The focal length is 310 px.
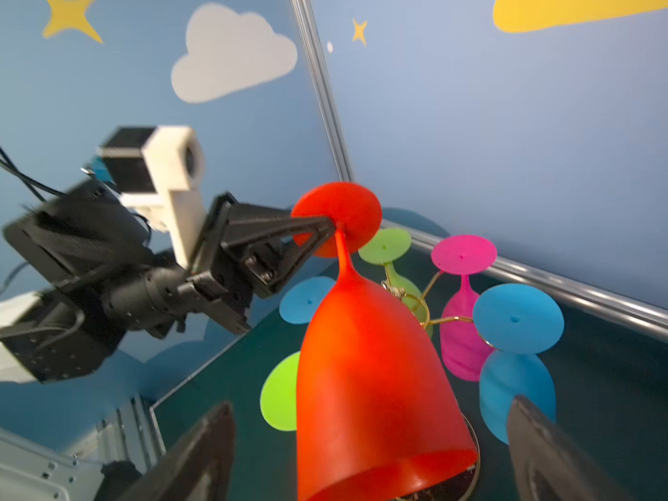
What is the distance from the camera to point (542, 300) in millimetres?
285

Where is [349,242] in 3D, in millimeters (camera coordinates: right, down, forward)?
(15, -7, 263)

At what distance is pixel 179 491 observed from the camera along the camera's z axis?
0.076 m

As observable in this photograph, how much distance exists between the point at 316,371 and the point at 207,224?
155 millimetres

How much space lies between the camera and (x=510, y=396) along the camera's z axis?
1.049 ft

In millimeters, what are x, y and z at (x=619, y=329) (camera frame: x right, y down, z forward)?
(530, 137, 542)

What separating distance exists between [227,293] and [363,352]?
13.2 cm

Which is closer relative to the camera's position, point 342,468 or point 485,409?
point 342,468

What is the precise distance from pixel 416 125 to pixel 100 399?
3.006ft

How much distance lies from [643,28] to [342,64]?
594 millimetres

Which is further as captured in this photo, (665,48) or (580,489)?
(665,48)

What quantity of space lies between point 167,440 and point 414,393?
0.735 m

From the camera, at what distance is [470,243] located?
1.255 ft

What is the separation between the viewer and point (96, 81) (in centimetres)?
60.9

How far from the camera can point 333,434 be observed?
0.127 meters

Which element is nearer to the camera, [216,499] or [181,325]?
[216,499]

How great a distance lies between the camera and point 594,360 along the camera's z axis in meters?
0.517

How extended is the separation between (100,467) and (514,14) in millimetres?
857

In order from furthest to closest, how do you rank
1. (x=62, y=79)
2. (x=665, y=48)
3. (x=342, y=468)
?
1. (x=62, y=79)
2. (x=665, y=48)
3. (x=342, y=468)

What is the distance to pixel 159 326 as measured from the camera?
303mm

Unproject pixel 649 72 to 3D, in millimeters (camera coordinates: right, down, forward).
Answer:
(403, -213, 353)

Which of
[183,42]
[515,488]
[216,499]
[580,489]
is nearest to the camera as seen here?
[580,489]

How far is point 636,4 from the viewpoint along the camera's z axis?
0.333 m
